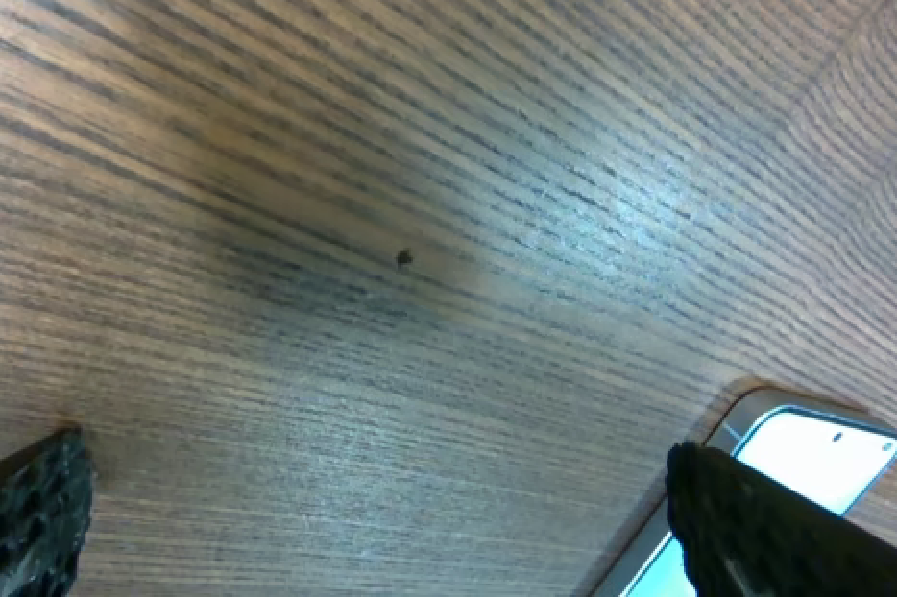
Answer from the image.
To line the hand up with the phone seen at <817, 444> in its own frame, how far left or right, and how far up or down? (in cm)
Shift 11.2 cm to the right and 4.4 cm down.
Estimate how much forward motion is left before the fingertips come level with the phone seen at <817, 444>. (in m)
0.052 m or so.
